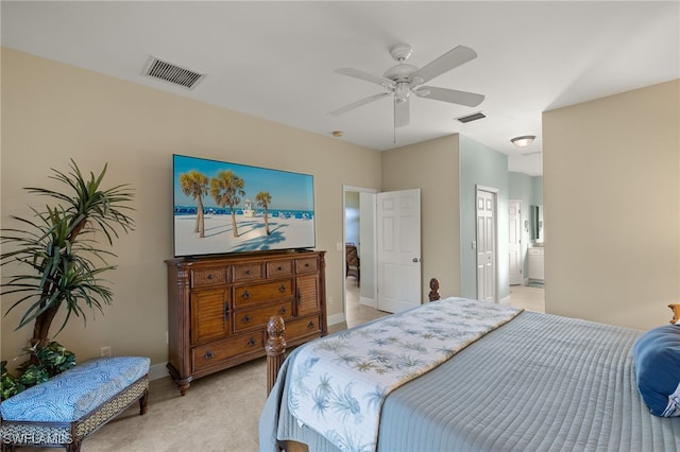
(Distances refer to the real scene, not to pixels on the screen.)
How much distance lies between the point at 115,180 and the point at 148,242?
59 centimetres

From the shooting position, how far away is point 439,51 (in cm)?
220

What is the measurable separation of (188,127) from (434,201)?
3.32 meters

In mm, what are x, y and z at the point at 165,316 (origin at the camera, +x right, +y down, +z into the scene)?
(-1659, 862, 2830)

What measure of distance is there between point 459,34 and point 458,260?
2894mm

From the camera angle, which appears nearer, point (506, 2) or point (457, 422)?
point (457, 422)

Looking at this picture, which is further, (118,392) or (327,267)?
(327,267)

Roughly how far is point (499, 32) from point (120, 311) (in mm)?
3657

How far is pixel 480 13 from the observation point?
6.01 feet

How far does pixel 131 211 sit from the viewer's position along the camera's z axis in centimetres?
265

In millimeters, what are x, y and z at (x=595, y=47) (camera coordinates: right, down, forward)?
(1872, -1311, 2184)

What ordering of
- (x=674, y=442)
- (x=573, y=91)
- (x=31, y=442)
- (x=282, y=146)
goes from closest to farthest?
1. (x=674, y=442)
2. (x=31, y=442)
3. (x=573, y=91)
4. (x=282, y=146)

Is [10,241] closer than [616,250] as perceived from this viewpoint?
Yes

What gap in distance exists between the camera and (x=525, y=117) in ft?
11.7

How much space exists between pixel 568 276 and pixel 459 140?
2.14m

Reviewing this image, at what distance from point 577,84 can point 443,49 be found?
155 centimetres

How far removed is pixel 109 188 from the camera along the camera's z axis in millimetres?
2557

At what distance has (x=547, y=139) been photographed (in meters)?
3.43

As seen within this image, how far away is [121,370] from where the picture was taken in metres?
2.02

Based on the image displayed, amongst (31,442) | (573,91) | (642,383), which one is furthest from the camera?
(573,91)

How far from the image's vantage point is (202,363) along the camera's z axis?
103 inches

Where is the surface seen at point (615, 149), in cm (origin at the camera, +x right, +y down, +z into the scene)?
(278, -78, 301)

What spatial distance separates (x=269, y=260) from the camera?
308 centimetres
